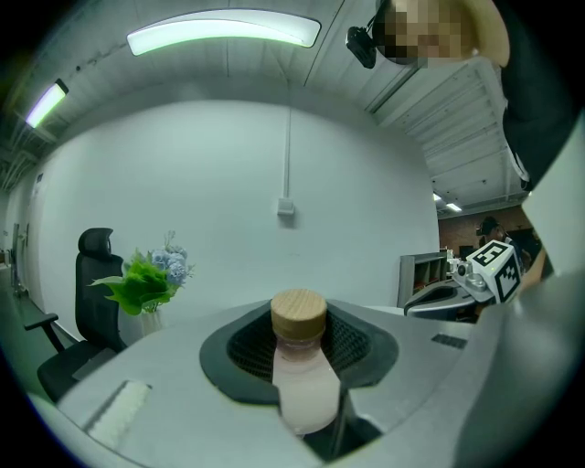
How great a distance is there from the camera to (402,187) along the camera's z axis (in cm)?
103.6

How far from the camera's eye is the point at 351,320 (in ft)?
0.222

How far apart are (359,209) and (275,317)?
37.68 inches

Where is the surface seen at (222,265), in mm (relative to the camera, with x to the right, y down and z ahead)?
(-377, 169, 669)

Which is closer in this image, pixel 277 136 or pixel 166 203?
pixel 166 203

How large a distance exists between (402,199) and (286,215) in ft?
3.451

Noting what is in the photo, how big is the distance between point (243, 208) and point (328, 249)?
0.544 m

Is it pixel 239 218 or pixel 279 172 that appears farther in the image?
pixel 279 172

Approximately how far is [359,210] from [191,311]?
1.214 m

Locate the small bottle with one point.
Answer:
(302,370)

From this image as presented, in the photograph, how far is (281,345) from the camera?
0.283 feet

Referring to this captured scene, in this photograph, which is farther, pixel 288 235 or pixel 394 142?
pixel 394 142

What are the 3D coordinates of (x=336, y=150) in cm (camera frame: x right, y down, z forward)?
(30.7, -60.3, 88.7)

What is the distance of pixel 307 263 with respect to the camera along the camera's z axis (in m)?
0.778

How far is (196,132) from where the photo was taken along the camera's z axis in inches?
26.09

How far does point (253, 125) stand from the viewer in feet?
2.482

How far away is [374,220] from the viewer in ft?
3.005

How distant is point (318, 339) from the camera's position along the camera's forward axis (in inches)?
3.26
